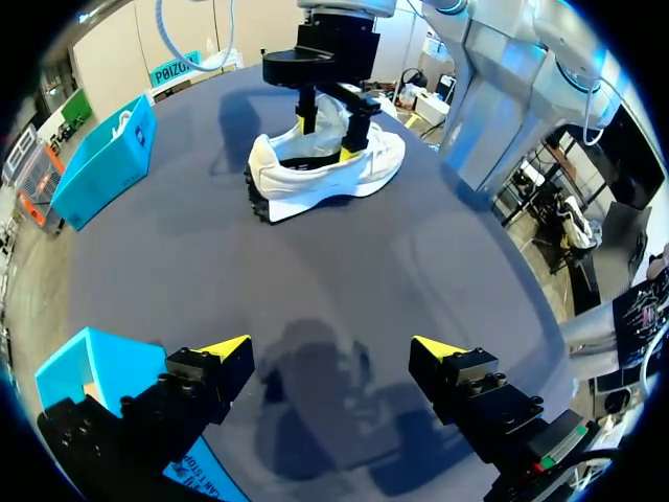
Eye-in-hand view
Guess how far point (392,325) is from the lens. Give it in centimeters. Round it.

27cm

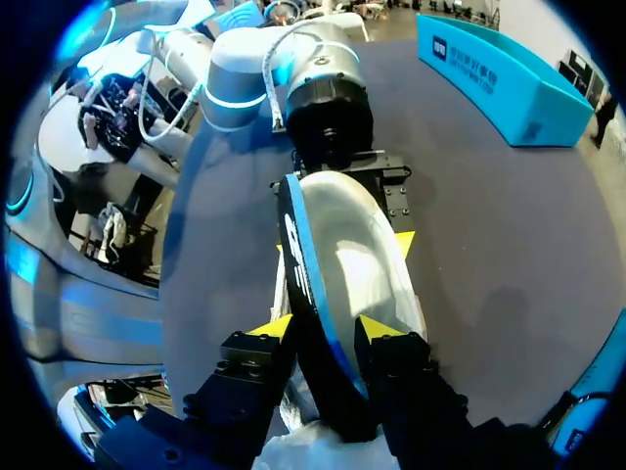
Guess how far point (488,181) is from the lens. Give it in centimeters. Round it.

20cm

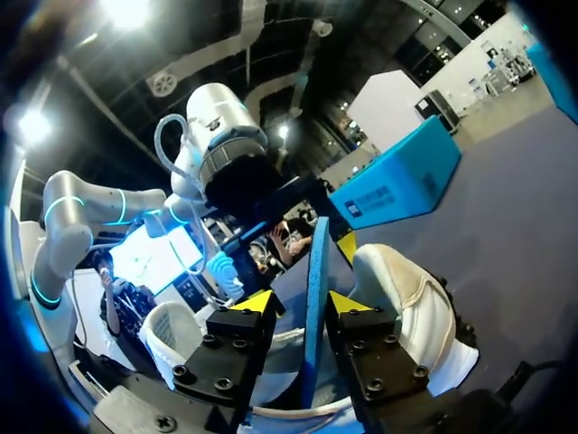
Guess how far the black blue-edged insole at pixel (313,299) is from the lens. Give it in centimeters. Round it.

9cm

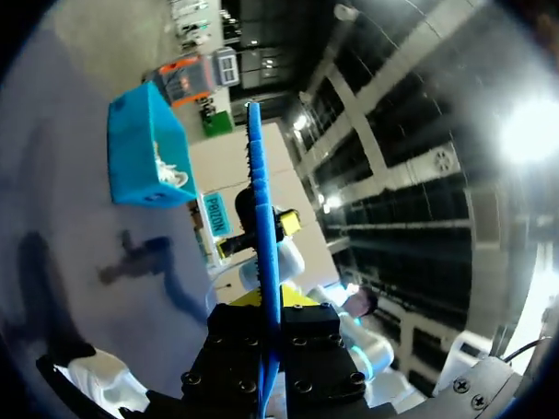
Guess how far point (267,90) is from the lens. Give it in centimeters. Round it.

753cm

